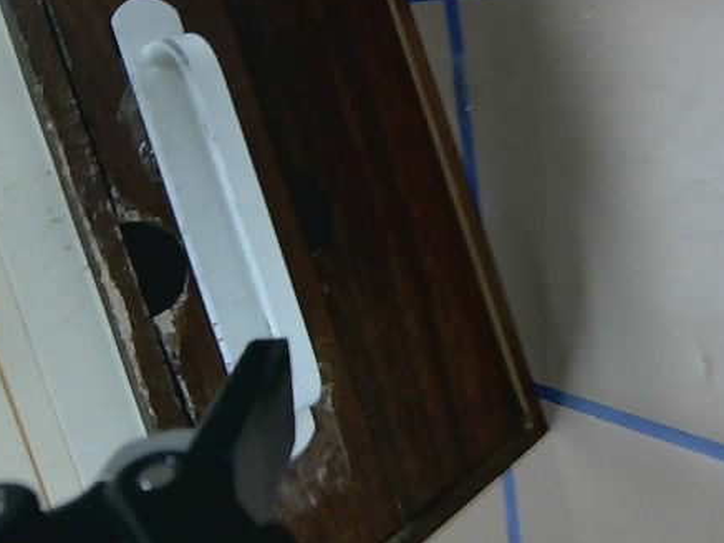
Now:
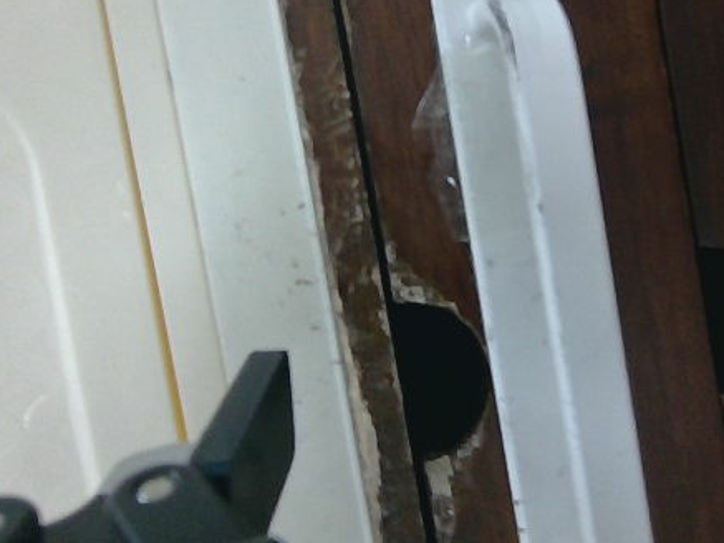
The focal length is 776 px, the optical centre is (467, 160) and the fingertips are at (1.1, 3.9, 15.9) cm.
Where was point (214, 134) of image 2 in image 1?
out of view
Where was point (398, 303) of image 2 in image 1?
[123, 223]
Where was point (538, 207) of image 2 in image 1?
[212, 139]
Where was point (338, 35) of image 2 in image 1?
[63, 66]
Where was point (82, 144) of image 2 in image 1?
out of view
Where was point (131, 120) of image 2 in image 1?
out of view
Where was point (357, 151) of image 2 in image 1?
[85, 133]
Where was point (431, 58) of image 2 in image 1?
[123, 78]
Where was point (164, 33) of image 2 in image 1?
out of view
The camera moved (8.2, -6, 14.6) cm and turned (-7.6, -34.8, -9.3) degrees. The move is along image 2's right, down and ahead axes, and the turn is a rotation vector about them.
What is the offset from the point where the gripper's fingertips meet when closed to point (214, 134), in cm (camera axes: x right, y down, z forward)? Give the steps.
Same point in image 1: out of view, so can't triangulate
Depth by eye: about 18.5 cm
Right of the camera = (x - centre x) * depth / focal length = (214 - 467) * 18.5 / 776 = -6.0 cm
Down from the camera = (y - centre y) * depth / focal length = (134 - 160) * 18.5 / 776 = -0.6 cm
Offset = (right, down, depth) - fingertips = (-6.0, -0.6, 18.5) - (1.1, 3.9, 15.9) = (-7.1, -4.5, 2.6) cm
Between the fingers? no
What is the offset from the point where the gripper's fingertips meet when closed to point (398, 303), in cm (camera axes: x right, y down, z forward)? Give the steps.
Same point in image 1: (123, 223)
Lens distortion: small
Corrected for the turn = (123, 223) rotated by (7.6, 34.8, 9.3) degrees = (618, 101)
Disparity in x = 618 - 398 = 220 px
Pixels from centre = 618 - 467 = 151 px
Depth = (focal length * move right - pixels from centre * move ahead) / disparity = (776 * 8.2 - 151 * 14.6) / 220 = (6363.2 - 2204.6) / 220 = 4158.6 / 220 = 18.9 cm
Right of the camera = (x - centre x) * depth / focal length = (398 - 467) * 18.9 / 776 = -1.7 cm
Down from the camera = (y - centre y) * depth / focal length = (303 - 160) * 18.9 / 776 = 3.5 cm
Offset = (right, down, depth) - fingertips = (-1.7, 3.5, 18.9) - (1.1, 3.9, 15.9) = (-2.8, -0.4, 3.0) cm
Between the fingers? no
